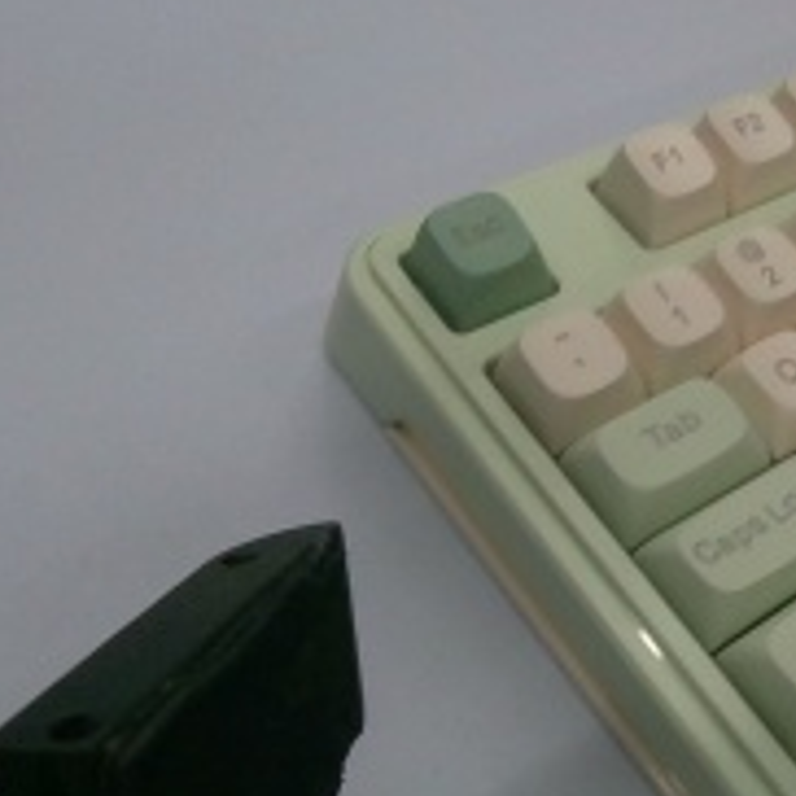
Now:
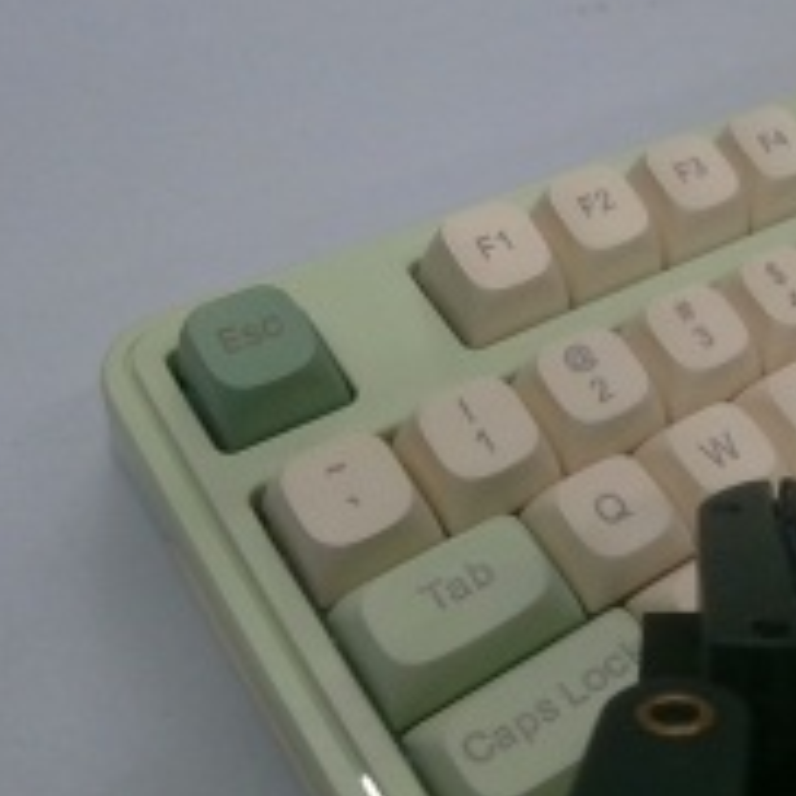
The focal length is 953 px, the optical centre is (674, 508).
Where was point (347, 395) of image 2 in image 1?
[552, 288]
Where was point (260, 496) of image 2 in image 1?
[493, 366]
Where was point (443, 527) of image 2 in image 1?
[647, 388]
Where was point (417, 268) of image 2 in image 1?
[596, 185]
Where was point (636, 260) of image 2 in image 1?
[783, 174]
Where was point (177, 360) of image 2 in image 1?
[409, 260]
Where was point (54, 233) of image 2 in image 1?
[247, 182]
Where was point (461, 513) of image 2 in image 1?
[664, 376]
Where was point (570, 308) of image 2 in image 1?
[728, 216]
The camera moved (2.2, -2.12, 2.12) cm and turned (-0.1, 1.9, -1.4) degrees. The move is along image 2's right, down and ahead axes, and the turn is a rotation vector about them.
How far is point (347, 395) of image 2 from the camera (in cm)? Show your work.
In image 1: (552, 288)
Lens distortion: small
With the camera's turn undone = (552, 288) rotated by (0.1, -1.9, 1.4) degrees = (525, 282)
Shift in x = 525 - 347 = 178 px
Pixels from centre = 525 - 674 = -149 px
Depth = (focal length * move right - pixels from centre * move ahead) / shift = (953 * 2.2 - (-149) * 2.12) / 178 = (2096.6 - (-315.88)) / 178 = 2412.48 / 178 = 13.6 cm
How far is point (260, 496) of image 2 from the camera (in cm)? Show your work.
In image 1: (493, 366)
Lens distortion: small
With the camera's turn undone = (493, 366) rotated by (0.1, -1.9, 1.4) degrees = (464, 359)
Shift in x = 464 - 260 = 204 px
Pixels from centre = 464 - 674 = -210 px
Depth = (focal length * move right - pixels from centre * move ahead) / shift = (953 * 2.2 - (-210) * 2.12) / 204 = (2096.6 - (-445.2)) / 204 = 2541.8 / 204 = 12.5 cm
